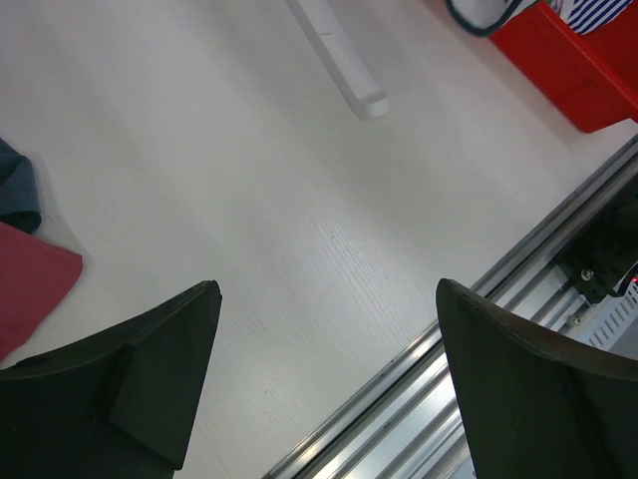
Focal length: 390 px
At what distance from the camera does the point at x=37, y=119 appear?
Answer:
approx. 32.3 cm
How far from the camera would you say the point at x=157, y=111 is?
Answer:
approx. 35.0 cm
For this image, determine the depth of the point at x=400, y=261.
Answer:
approx. 38.5 cm
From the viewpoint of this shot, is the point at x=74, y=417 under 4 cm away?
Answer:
no
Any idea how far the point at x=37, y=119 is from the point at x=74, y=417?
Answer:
approx. 35.0 cm
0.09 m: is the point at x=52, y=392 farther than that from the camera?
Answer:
no
